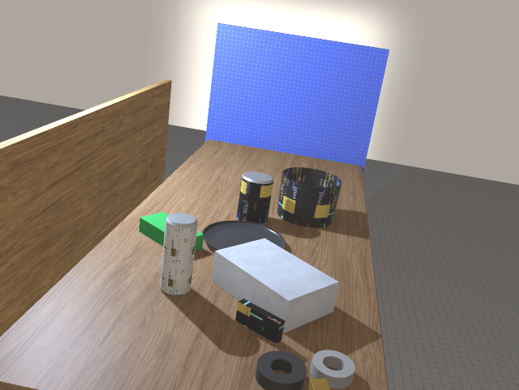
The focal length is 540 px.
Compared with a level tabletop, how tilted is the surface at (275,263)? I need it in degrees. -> Around 0 degrees.
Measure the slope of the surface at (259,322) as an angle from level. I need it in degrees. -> Around 90 degrees.
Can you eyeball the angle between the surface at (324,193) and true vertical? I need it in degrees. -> Around 1 degree.
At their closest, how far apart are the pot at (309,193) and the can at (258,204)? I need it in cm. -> Around 4.0 centimetres.
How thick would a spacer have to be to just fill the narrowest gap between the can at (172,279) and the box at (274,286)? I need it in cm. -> Around 4.8 centimetres.
